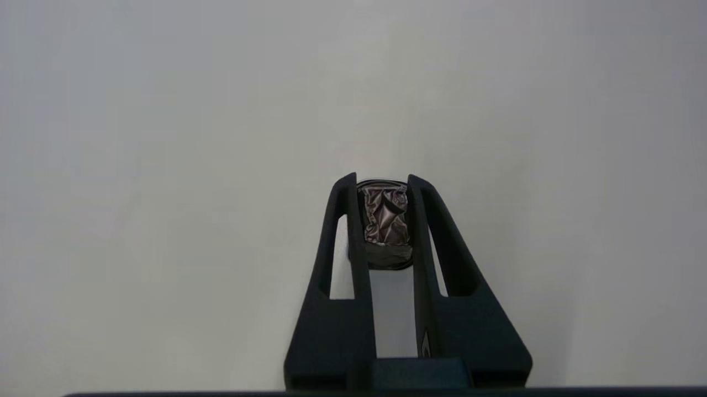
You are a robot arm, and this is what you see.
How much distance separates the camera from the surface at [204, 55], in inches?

7.0

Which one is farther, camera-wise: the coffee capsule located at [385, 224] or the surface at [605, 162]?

surface at [605, 162]

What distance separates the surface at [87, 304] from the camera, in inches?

6.0

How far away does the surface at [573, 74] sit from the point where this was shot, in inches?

6.7

